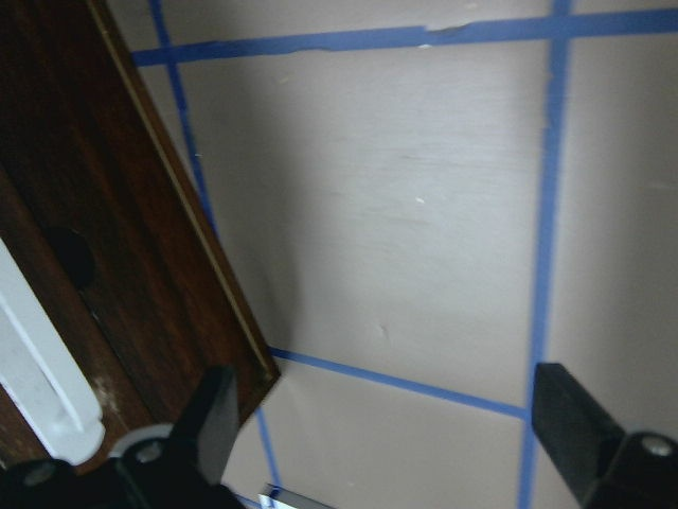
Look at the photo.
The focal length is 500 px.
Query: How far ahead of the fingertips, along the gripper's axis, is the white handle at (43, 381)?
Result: approx. 8 centimeters
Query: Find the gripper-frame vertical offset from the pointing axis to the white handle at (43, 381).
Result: 4 centimeters down
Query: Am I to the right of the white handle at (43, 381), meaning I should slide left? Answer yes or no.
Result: yes
